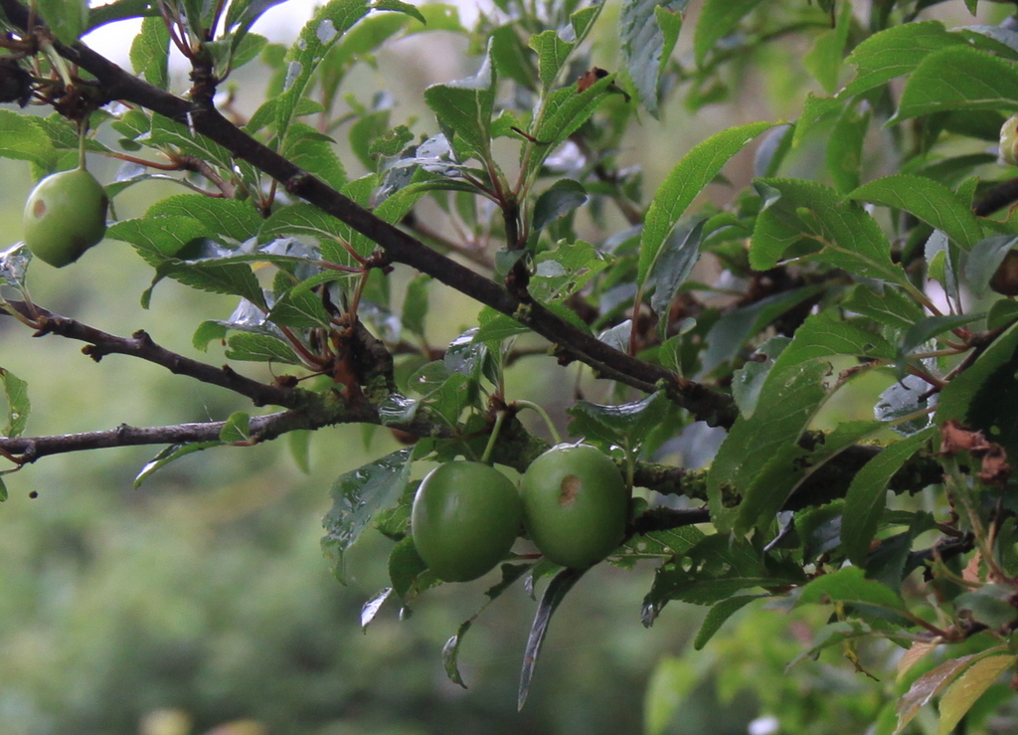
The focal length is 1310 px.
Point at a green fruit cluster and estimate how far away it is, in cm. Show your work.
Position in the image: (496, 513)
Opposite edges: (411, 527), (628, 497)
Apparent size = √((628 − 411)² + (527 − 497)²) = 219 px
Actual size ≈ 5.2 cm
Depth = focal length × actual size ÷ apparent size = 1310 × 5.2 ÷ 219 = 31.1 cm
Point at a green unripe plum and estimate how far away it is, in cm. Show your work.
Position in the image: (575, 505)
Opposite edges: (564, 444), (585, 568)
Apparent size = √((585 − 564)² + (568 − 444)²) = 126 px
Actual size ≈ 3.0 cm
Depth = focal length × actual size ÷ apparent size = 1310 × 3.0 ÷ 126 = 31.2 cm
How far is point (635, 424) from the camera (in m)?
0.32
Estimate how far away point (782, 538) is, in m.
0.34
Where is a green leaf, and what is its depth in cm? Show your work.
Position in the image: (764, 434)
Opposite edges: (712, 519), (819, 360)
Apparent size = √((819 − 712)² + (519 − 360)²) = 192 px
Actual size ≈ 4.5 cm
Depth = focal length × actual size ÷ apparent size = 1310 × 4.5 ÷ 192 = 30.7 cm
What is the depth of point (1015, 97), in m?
0.29
